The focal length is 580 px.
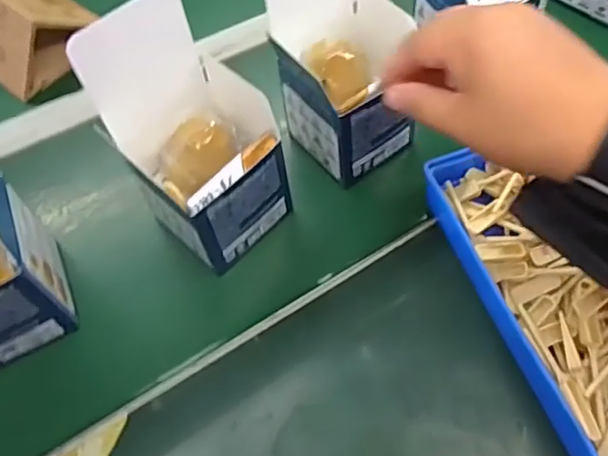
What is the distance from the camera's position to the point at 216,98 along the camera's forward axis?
0.43 m

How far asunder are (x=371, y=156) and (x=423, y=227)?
0.234ft

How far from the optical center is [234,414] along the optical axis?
1.303ft

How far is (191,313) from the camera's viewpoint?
0.51 metres

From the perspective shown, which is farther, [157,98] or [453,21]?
[157,98]

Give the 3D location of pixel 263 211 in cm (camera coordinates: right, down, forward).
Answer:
(-2.9, -1.5, 44.0)

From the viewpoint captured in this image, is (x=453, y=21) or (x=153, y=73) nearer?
(x=453, y=21)

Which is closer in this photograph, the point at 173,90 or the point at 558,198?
the point at 558,198

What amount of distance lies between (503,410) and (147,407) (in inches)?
9.17

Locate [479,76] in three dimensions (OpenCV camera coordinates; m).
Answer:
(0.090, -0.078, 0.281)

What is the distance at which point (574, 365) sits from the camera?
13.81 inches

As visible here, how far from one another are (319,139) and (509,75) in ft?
0.69

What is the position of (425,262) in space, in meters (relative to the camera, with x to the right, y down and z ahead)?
(0.093, 0.025, 0.438)

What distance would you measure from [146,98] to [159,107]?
0.60 inches

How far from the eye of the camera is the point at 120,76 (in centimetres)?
36.9

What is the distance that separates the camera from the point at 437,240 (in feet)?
1.47

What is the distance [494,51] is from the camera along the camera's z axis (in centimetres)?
27.2

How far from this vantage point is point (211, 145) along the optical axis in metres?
0.40

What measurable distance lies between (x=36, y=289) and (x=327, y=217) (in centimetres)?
22.4

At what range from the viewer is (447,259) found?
1.440ft

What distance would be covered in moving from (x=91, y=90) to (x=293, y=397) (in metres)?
0.23
